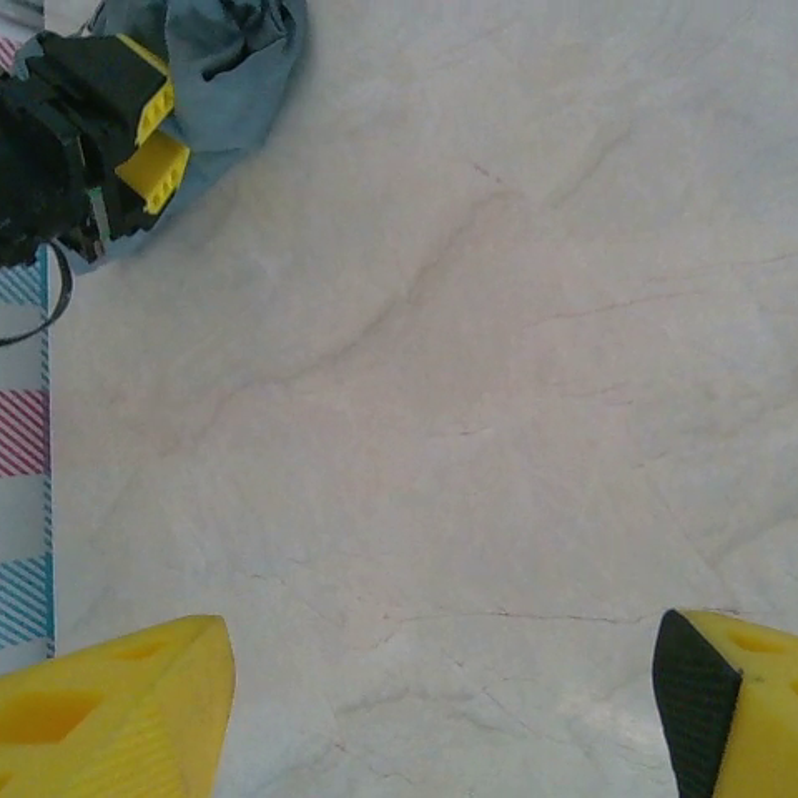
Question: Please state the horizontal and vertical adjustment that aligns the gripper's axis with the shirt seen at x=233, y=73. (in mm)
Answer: 112 millimetres to the left, 77 millimetres up

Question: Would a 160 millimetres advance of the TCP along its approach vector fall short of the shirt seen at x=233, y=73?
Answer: Yes

